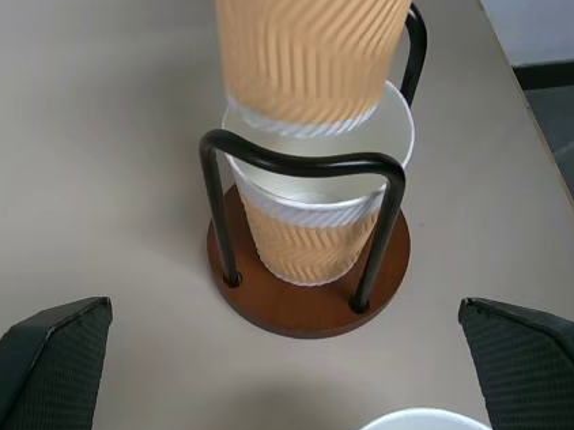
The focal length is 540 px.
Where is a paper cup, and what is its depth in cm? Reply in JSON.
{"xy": [312, 17], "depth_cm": 14.1}
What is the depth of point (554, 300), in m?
0.270
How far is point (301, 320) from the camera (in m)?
0.267
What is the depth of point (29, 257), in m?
0.300
